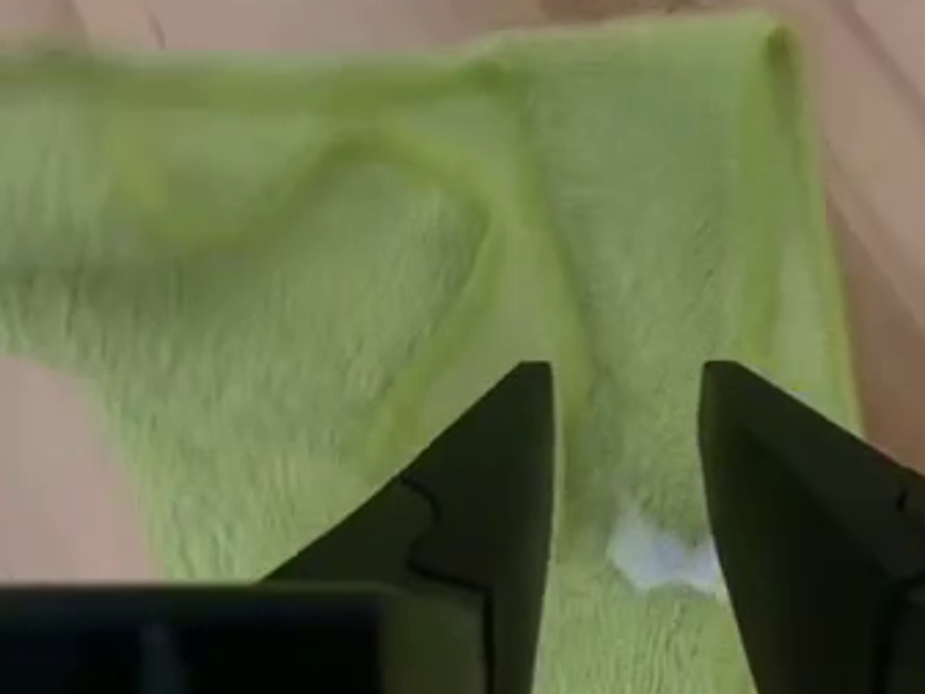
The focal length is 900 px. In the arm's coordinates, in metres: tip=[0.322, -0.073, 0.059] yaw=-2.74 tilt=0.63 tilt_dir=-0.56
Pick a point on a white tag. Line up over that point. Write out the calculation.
White tag: pixel (642, 552)
Going straight down, the gripper lands at: (750, 386)
Gap right in the image ≈ -0.021 m
Gap up in the image ≈ -0.032 m
Image right, in the arm's axes = (cos(yaw), sin(yaw)) = (cos(-2.74), sin(-2.74)) = (-0.920, -0.391)
Image up, in the arm's axes = (-sin(yaw), cos(yaw)) = (0.391, -0.920)
Move = gap right × image right + gap up × image up = -0.021 × (-0.920, -0.391) + (-0.032) × (0.391, -0.920) = (0.007, 0.038) m
Goal = tip + move = (0.322, -0.073) + (0.007, 0.038) = (0.329, -0.035) m
Distance to move = √(0.007² + 0.038²) = 0.039 m
Already lined up (within 0.02 m)? 0.039 ≥ 0.02, so no
